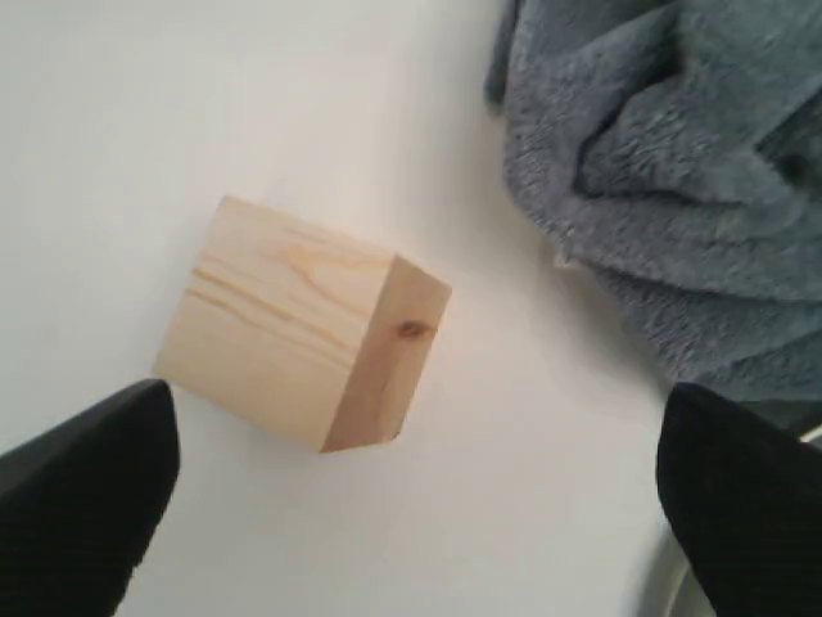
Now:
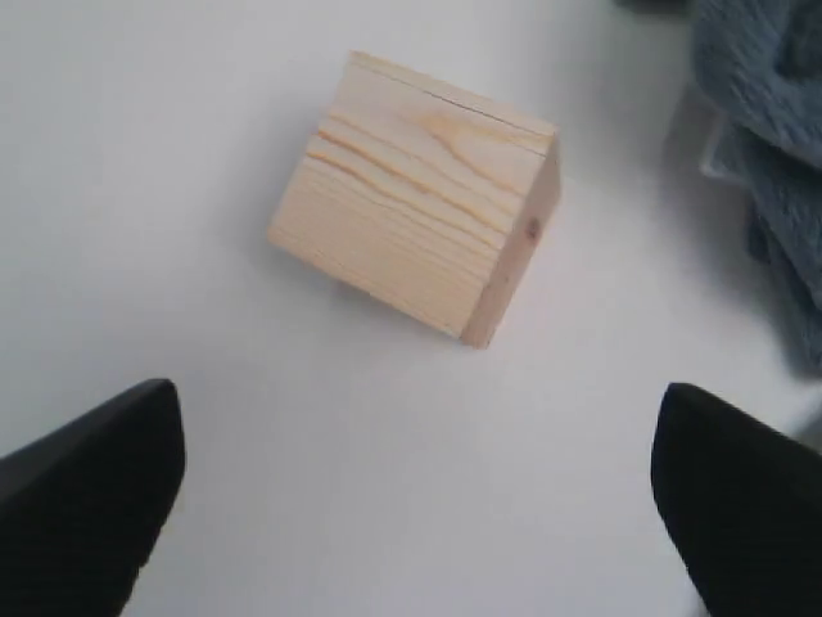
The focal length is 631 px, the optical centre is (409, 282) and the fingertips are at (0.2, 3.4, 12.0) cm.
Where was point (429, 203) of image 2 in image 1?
[291, 329]
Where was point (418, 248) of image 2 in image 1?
[282, 371]
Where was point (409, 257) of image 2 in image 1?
[274, 380]
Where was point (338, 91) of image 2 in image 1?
[210, 234]
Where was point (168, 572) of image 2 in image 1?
out of view
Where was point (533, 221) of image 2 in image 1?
[406, 325]
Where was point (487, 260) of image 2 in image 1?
[341, 377]
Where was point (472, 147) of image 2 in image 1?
[325, 275]
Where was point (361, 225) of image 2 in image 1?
[233, 353]
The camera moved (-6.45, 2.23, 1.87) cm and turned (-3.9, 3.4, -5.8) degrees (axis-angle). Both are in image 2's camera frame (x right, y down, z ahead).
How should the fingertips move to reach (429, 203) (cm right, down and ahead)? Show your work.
Same point in image 1: (291, 329)
Lens distortion: small
Without the rotation = (291, 329) rotated by (3.9, -3.4, 5.8) degrees = (250, 272)
Parallax in x = 250 − 429 = -179 px
Pixels from centre = 250 − 409 = -159 px
Depth = (focal length × move right − pixels from centre × move ahead) ÷ parallax = (631 × (-6.45) − (-159) × 1.87) ÷ (-179) = (-4069.95 − (-297.33)) ÷ (-179) = -3772.62 ÷ (-179) = 21.1 cm
Right of the camera = (x − centre x) × depth ÷ focal length = (429 − 409) × 21.1 ÷ 631 = 0.7 cm
Down from the camera = (y − centre y) × depth ÷ focal length = (203 − 282) × 21.1 ÷ 631 = -2.6 cm
Offset = (right, down, depth) − fingertips = (0.7, -2.6, 21.1) − (0.2, 3.4, 12.0) = (0.5, -6.0, 9.1) cm
Between the fingers? no
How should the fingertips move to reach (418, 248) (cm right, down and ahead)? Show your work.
Same point in image 1: (282, 371)
Lens distortion: small
Without the rotation = (282, 371) rotated by (3.9, -3.4, 5.8) degrees = (237, 313)
Parallax in x = 237 − 418 = -181 px
Pixels from centre = 237 − 409 = -172 px
Depth = (focal length × move right − pixels from centre × move ahead) ÷ parallax = (631 × (-6.45) − (-172) × 1.87) ÷ (-181) = (-4069.95 − (-321.64)) ÷ (-181) = -3748.31 ÷ (-181) = 20.7 cm
Right of the camera = (x − centre x) × depth ÷ focal length = (418 − 409) × 20.7 ÷ 631 = 0.3 cm
Down from the camera = (y − centre y) × depth ÷ focal length = (248 − 282) × 20.7 ÷ 631 = -1.1 cm
Offset = (right, down, depth) − fingertips = (0.3, -1.1, 20.7) − (0.2, 3.4, 12.0) = (0.1, -4.5, 8.7) cm
Between the fingers? no
